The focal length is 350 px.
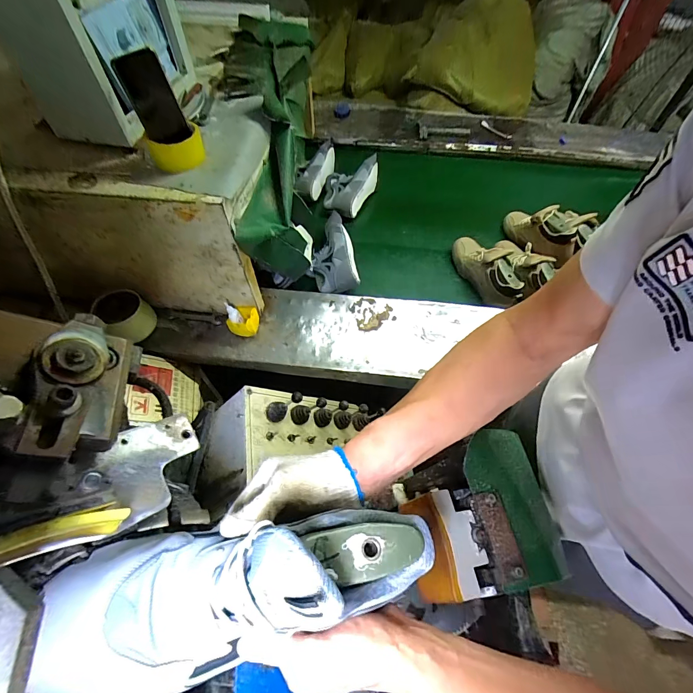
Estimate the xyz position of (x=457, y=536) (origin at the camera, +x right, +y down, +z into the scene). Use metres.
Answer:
(0.118, 0.202, 0.373)

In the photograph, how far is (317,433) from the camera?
75.2 cm

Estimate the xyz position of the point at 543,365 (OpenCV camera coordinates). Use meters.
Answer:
(0.212, 0.021, 0.377)

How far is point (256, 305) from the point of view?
85.7 centimetres

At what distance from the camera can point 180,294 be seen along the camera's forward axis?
2.787 ft

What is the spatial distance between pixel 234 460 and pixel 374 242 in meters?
0.769

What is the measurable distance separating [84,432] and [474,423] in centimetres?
36.5

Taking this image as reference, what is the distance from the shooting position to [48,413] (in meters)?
0.247

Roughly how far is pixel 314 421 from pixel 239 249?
1.280ft

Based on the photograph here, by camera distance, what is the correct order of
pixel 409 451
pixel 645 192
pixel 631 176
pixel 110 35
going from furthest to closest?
pixel 631 176, pixel 110 35, pixel 409 451, pixel 645 192

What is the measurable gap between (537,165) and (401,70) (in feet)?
3.626

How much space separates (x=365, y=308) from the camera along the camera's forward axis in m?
0.921

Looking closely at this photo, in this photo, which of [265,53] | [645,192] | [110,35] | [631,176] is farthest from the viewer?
[631,176]

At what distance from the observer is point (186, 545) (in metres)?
0.299

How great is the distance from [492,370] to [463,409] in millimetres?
51

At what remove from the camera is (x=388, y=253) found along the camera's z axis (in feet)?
3.573

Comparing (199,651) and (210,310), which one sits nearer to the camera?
(199,651)

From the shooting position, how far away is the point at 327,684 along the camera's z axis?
0.887 feet

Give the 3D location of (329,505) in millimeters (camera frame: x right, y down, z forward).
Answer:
(-16, 152, 335)

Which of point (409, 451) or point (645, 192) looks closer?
point (645, 192)

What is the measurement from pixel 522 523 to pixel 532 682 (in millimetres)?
155

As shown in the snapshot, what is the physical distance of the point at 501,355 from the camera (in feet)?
1.217

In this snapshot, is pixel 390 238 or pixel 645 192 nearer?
pixel 645 192
